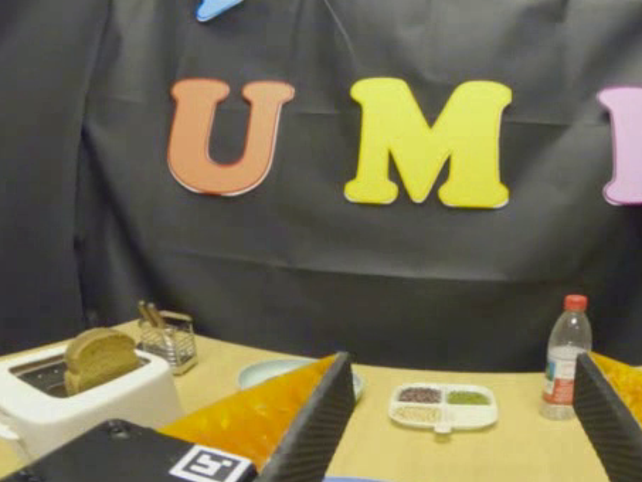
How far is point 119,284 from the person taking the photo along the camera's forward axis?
3.651 ft

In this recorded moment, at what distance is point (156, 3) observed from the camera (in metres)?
1.065

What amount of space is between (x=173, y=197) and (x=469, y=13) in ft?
2.879

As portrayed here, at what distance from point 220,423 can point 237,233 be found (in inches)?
37.72

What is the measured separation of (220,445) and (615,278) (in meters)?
1.013

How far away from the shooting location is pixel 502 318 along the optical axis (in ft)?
3.036

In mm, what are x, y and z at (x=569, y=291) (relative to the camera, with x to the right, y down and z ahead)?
(524, 145, 889)

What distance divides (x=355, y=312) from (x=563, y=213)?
518 millimetres

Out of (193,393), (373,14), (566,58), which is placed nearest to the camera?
(193,393)

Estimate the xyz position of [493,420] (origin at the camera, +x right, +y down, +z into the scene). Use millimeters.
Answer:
(219, 310, 585)

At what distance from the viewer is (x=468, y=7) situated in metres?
0.904

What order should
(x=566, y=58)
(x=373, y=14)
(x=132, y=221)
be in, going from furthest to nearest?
(x=132, y=221) → (x=373, y=14) → (x=566, y=58)

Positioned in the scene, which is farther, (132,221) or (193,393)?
(132,221)

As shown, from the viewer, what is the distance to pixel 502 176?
3.006ft

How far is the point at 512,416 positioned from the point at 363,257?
0.504m

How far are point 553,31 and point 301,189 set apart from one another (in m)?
0.732

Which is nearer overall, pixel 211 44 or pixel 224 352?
pixel 224 352

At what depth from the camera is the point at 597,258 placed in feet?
2.836

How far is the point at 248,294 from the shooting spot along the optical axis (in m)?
1.052

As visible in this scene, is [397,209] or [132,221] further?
[132,221]

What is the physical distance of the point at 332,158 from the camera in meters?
1.011

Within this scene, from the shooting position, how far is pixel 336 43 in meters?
0.996

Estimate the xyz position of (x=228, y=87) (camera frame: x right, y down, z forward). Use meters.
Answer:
(-0.250, -0.412, 1.066)
